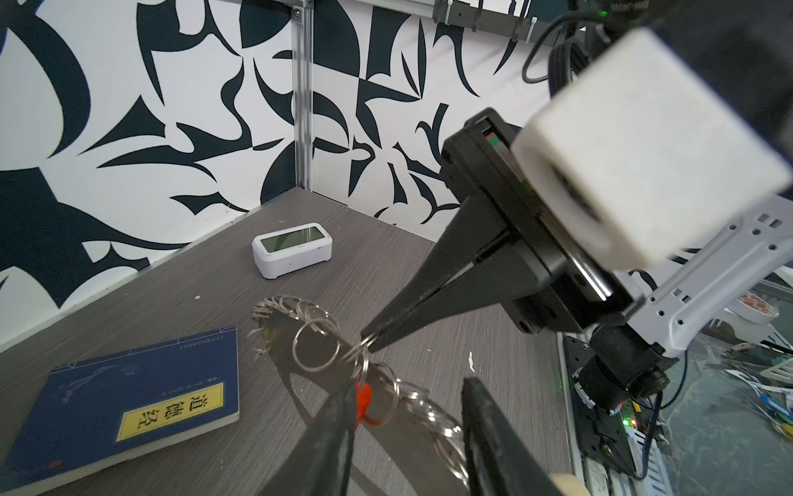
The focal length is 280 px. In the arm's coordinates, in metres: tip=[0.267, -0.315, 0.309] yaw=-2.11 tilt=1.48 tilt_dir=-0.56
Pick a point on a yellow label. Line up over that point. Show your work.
Yellow label: pixel (144, 419)
Going straight down, the gripper lands: below the image
Error right in the image ≈ -0.239 m
Error up in the image ≈ 0.107 m
Image right, in the arm's axes = (cos(yaw), sin(yaw)) = (cos(-2.11), sin(-2.11)) = (-0.513, -0.858)
Image up, in the arm's axes = (-sin(yaw), cos(yaw)) = (0.858, -0.513)
Move = error right × image right + error up × image up = -0.239 × (-0.513, -0.858) + 0.107 × (0.858, -0.513) = (0.214, 0.150) m
New position = tip + move = (0.267, -0.315) + (0.214, 0.150) = (0.481, -0.165) m
Length of the move = √(0.214² + 0.150²) = 0.261 m
Already lined up (within 0.02 m)? 0.261 ≥ 0.02, so no
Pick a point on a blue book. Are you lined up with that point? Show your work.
Blue book: pixel (119, 405)
Going straight down, the gripper lands: below the image
Error right in the image ≈ -0.273 m
Error up in the image ≈ 0.119 m
Image right, in the arm's axes = (cos(yaw), sin(yaw)) = (cos(-2.11), sin(-2.11)) = (-0.513, -0.858)
Image up, in the arm's axes = (-sin(yaw), cos(yaw)) = (0.858, -0.513)
Move = error right × image right + error up × image up = -0.273 × (-0.513, -0.858) + 0.119 × (0.858, -0.513) = (0.242, 0.173) m
New position = tip + move = (0.267, -0.315) + (0.242, 0.173) = (0.509, -0.142) m
Length of the move = √(0.242² + 0.173²) = 0.297 m
Lined up (within 0.02 m)? 0.297 ≥ 0.02, so no
